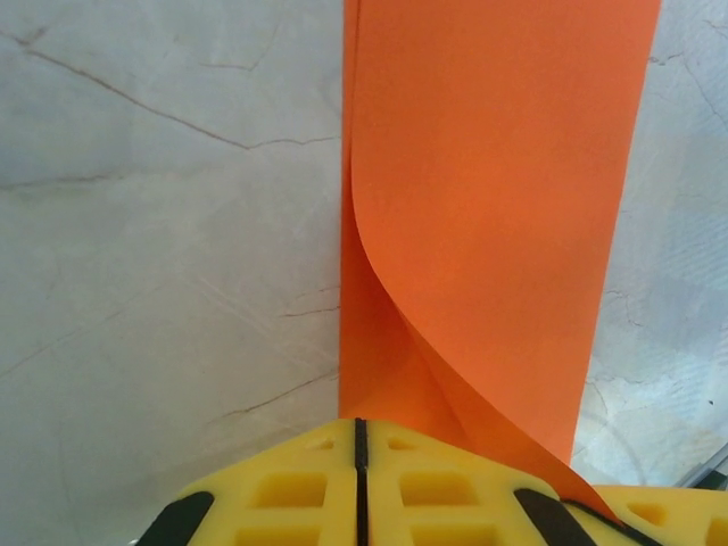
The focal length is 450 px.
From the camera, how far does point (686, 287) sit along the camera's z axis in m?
0.21

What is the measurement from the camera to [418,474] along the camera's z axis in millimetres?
69

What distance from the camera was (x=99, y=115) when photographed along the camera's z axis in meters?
0.06

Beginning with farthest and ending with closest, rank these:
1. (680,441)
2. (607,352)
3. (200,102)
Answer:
(680,441) > (607,352) > (200,102)

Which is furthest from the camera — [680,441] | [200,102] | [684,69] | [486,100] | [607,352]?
[680,441]

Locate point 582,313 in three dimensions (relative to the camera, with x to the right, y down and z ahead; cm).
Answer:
(7.7, 1.3, 15.2)

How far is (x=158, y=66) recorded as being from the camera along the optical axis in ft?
0.21

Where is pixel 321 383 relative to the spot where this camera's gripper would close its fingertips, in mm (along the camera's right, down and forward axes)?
(-9, -12, 3)

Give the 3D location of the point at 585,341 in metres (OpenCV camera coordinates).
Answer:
(0.081, 0.024, 0.159)

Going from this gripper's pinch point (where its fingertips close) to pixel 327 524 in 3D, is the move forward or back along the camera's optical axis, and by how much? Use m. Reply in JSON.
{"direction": "back", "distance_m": 0.037}

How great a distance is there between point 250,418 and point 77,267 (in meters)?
0.04

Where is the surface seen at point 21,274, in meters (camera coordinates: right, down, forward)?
(-0.046, 0.000, 0.060)

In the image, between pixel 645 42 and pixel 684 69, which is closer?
pixel 645 42

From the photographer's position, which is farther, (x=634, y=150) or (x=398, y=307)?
(x=634, y=150)

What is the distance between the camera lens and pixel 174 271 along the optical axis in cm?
7.2

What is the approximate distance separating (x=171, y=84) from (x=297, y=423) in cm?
6.9

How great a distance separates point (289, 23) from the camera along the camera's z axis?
72mm

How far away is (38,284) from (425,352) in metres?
0.08

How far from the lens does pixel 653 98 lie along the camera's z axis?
0.480ft

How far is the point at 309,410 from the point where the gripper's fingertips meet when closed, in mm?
13

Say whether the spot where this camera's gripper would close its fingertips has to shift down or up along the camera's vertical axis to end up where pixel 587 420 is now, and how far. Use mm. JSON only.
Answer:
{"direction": "down", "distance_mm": 26}

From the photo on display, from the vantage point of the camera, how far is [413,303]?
104 millimetres

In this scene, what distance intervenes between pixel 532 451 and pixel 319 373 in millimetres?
48

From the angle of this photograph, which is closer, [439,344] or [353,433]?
[353,433]

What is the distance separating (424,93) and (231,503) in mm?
81

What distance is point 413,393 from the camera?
0.369ft

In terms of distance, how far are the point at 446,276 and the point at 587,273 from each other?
6.8 centimetres
